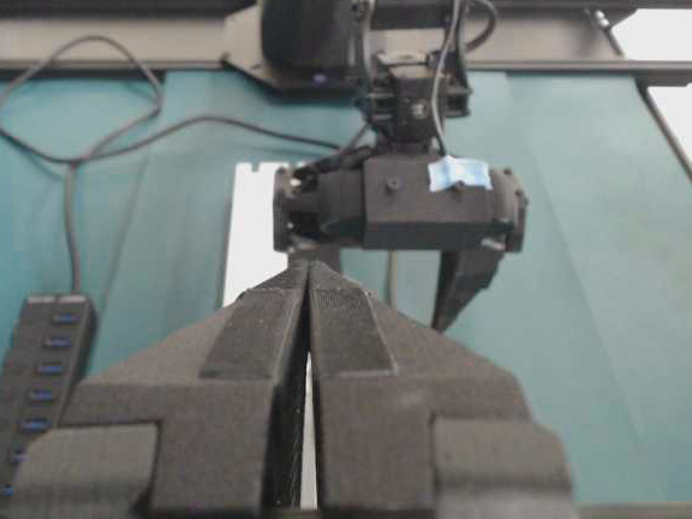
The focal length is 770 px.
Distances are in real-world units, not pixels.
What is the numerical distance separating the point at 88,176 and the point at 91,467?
601mm

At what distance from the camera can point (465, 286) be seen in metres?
0.412

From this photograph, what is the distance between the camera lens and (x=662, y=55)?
0.786 metres

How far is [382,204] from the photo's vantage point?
0.364 metres

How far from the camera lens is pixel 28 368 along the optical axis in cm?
47.1

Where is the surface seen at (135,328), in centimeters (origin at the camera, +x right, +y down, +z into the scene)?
(-14.1, 4.6, 50.9)

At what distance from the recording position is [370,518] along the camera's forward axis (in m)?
0.068

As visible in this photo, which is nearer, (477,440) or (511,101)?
(477,440)

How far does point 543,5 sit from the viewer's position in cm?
85.8

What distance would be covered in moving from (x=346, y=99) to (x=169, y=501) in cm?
67.6

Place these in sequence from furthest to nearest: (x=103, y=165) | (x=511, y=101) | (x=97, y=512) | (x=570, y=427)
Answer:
(x=511, y=101) → (x=103, y=165) → (x=570, y=427) → (x=97, y=512)

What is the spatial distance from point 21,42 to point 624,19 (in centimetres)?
65.6

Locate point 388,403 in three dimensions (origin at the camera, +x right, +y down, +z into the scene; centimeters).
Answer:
(0.4, 1.5, 7.8)

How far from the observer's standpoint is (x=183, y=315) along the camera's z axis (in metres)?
0.518

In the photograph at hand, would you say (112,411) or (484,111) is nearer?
(112,411)

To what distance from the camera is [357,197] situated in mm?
372

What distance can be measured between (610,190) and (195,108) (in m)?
0.376

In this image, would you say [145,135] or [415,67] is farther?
[145,135]

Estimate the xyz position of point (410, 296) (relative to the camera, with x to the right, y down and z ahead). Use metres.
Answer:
(0.045, 0.026, 0.536)

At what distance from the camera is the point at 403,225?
36.3cm

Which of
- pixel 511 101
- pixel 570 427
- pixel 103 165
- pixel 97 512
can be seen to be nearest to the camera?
pixel 97 512

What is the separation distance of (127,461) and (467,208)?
1.005 feet
